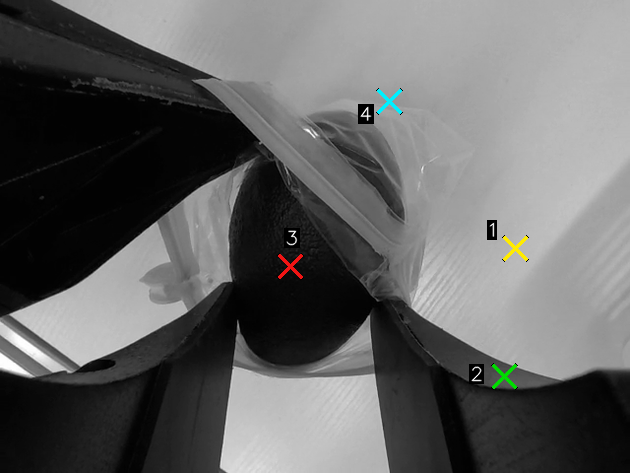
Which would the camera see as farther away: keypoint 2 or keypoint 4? Keypoint 4.
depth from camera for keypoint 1 Approx. 23.0 cm.
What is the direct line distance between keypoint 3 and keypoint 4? Approx. 14.9 cm.
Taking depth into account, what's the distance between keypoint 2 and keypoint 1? Approx. 18.7 cm.
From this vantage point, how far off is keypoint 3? Approx. 11.4 cm.
